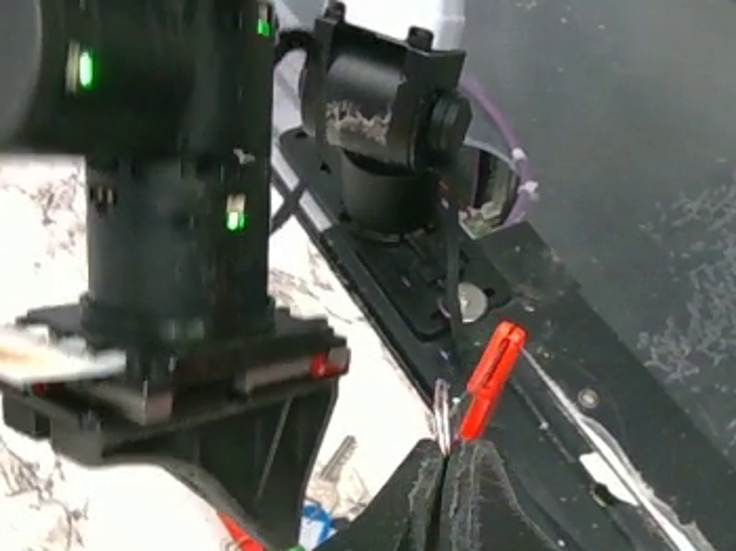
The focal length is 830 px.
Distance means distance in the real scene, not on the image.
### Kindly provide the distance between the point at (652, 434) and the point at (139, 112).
34.8 cm

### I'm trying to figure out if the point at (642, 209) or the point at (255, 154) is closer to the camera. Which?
the point at (255, 154)

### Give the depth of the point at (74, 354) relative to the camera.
24.9 cm

